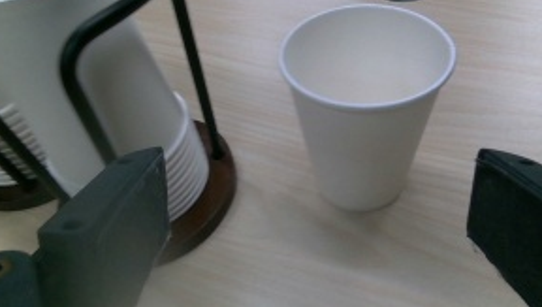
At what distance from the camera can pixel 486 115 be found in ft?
0.856

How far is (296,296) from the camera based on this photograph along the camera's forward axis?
0.201 m

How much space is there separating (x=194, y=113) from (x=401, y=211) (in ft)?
0.531

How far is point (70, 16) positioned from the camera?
0.146 metres

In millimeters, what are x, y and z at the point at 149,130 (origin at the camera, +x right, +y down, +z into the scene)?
(-55, -10, 188)

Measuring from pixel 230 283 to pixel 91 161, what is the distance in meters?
0.090

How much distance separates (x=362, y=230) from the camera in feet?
0.718

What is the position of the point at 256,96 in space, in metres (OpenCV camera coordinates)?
(-0.010, -0.042, 0.304)

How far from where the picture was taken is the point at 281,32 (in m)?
0.355

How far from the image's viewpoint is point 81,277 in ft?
0.214

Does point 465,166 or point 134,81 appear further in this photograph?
point 465,166

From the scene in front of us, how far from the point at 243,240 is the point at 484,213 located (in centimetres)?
15.2

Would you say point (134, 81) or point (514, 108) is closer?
point (134, 81)

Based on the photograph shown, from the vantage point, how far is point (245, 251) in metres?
0.221

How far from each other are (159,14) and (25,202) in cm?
23.1

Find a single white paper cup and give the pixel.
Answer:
(367, 102)

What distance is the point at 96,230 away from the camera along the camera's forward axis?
0.067 m

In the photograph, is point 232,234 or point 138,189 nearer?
point 138,189
